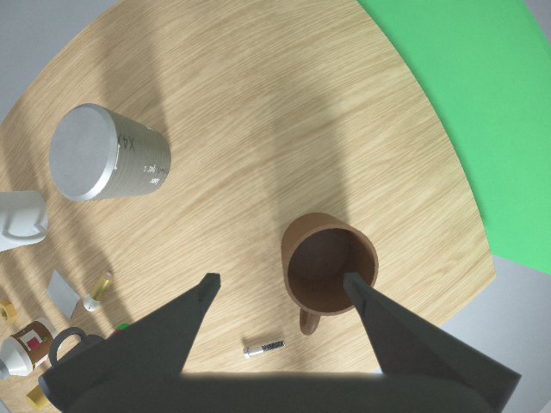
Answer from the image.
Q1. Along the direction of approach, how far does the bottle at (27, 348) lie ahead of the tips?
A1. The bottle at (27, 348) lies ahead of the gripper tips, along the gripper axis, by 39 mm.

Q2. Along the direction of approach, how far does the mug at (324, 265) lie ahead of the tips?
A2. The mug at (324, 265) lies ahead of the gripper tips, along the gripper axis, by 120 mm.

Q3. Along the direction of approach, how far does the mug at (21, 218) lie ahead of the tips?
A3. The mug at (21, 218) lies ahead of the gripper tips, along the gripper axis, by 66 mm.

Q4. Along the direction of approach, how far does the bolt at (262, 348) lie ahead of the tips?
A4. The bolt at (262, 348) lies ahead of the gripper tips, along the gripper axis, by 111 mm.

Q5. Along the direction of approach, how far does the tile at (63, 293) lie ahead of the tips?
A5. The tile at (63, 293) lies ahead of the gripper tips, along the gripper axis, by 107 mm.

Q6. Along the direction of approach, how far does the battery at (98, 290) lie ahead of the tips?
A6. The battery at (98, 290) lies ahead of the gripper tips, along the gripper axis, by 98 mm.

